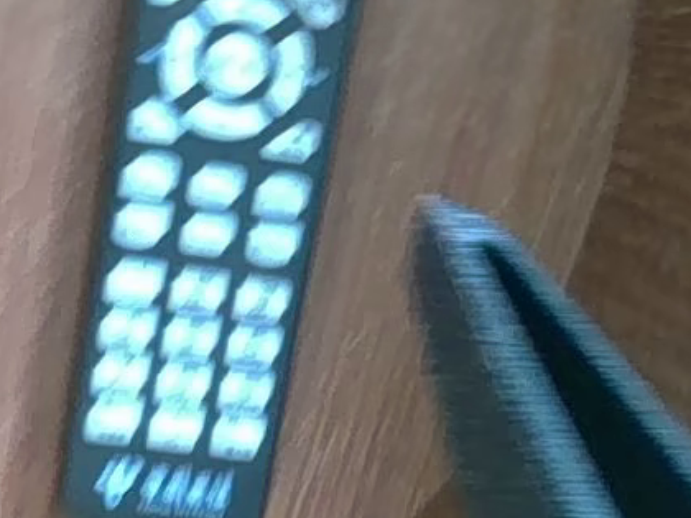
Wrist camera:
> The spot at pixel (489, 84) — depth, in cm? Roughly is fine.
I'd estimate 26 cm.
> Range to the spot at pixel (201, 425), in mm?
Its depth is about 247 mm.
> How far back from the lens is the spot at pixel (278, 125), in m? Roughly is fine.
That's 0.24 m.
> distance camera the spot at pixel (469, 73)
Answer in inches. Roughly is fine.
The camera is 10 in from the spot at pixel (469, 73).
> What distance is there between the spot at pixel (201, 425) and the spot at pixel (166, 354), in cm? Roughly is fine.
Around 2 cm.
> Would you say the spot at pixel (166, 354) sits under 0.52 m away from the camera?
Yes.
